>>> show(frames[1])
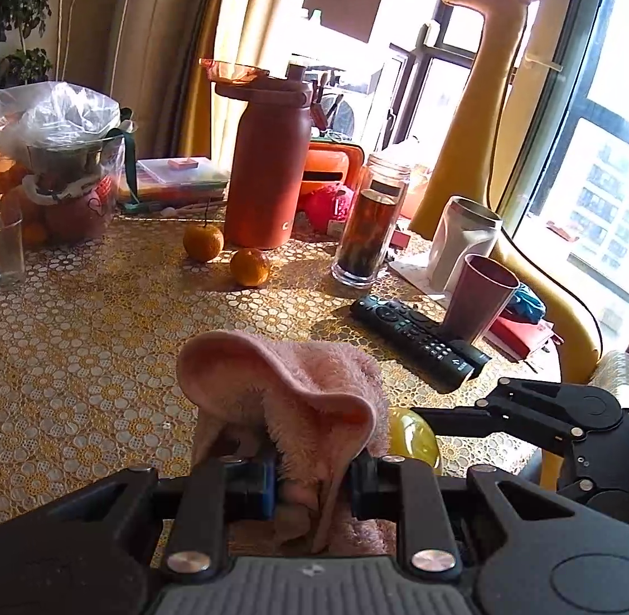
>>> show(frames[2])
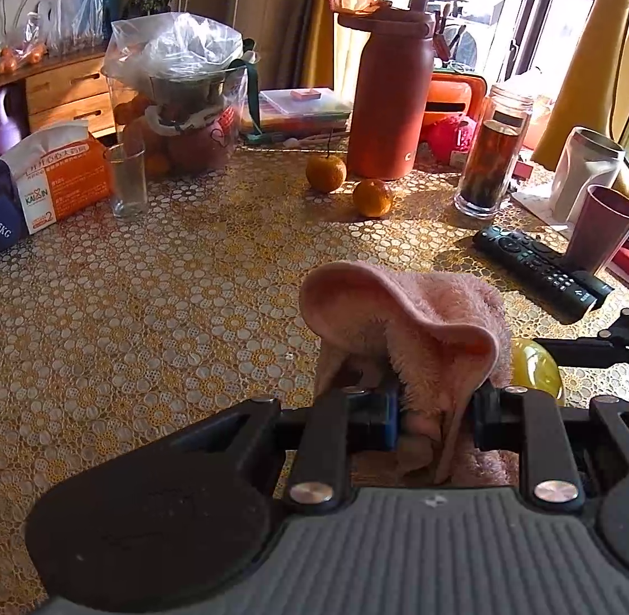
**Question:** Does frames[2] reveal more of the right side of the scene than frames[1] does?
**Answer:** no

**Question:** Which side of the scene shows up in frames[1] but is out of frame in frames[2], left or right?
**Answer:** right

